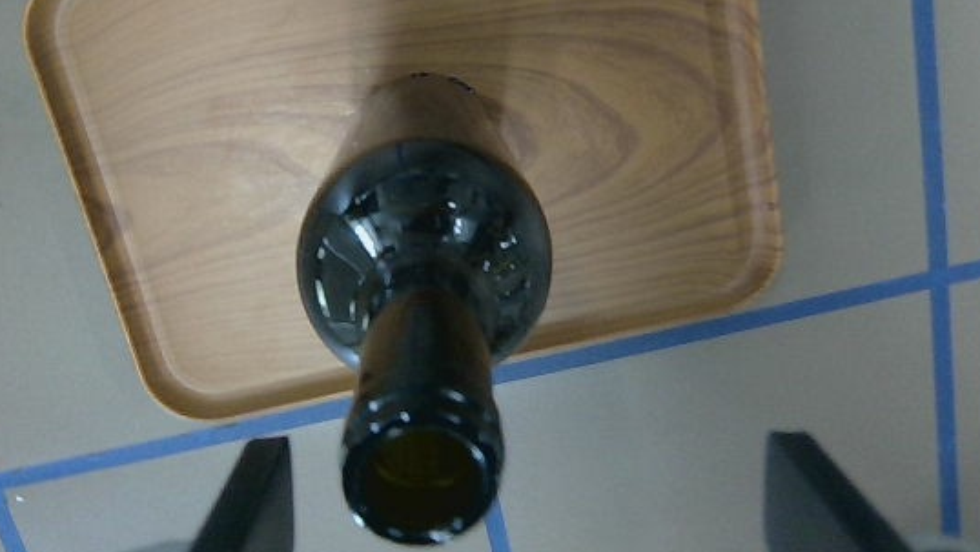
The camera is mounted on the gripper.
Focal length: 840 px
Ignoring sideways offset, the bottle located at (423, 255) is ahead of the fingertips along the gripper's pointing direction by 50 mm.
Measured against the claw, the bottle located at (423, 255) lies left.
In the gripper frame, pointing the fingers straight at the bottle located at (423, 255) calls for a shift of 21 mm left and 28 mm up.
